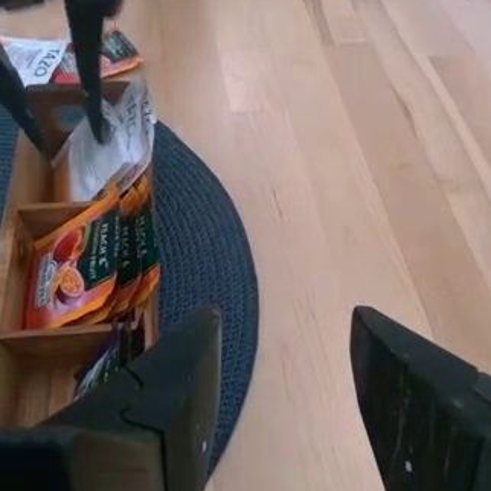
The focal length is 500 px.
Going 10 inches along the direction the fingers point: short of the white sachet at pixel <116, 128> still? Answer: nope
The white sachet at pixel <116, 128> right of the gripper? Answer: nope
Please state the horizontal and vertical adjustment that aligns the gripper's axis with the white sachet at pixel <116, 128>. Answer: left: 3.4 inches, then up: 0.8 inches
